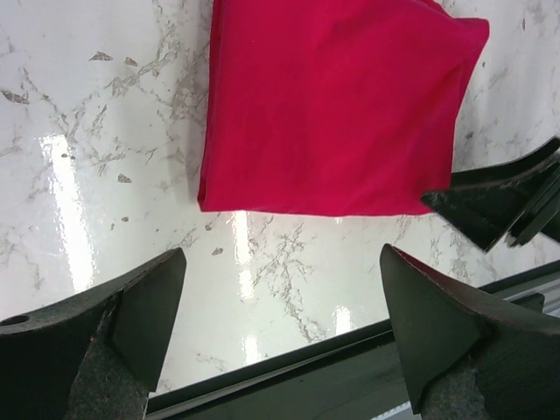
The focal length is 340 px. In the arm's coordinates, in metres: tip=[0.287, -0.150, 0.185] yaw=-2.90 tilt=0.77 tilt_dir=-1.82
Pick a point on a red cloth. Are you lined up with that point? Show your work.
Red cloth: pixel (337, 95)
Spot straight below the gripper: (206, 197)
Offset right in the image ≈ 0.124 m
Offset up in the image ≈ 0.086 m
Image right, in the arm's axes = (cos(yaw), sin(yaw)) = (cos(-2.90), sin(-2.90)) = (-0.971, -0.239)
Image up, in the arm's axes = (-sin(yaw), cos(yaw)) = (0.239, -0.971)
Move = offset right * image right + offset up * image up = 0.124 * (-0.971, -0.239) + 0.086 * (0.239, -0.971) = (-0.100, -0.113) m
New position = tip + move = (0.287, -0.150) + (-0.100, -0.113) = (0.187, -0.263) m
Length of the move = sqrt((-0.100)^2 + (-0.113)^2) = 0.151 m
Lined up (within 0.02 m)? 0.151 >= 0.02, so no
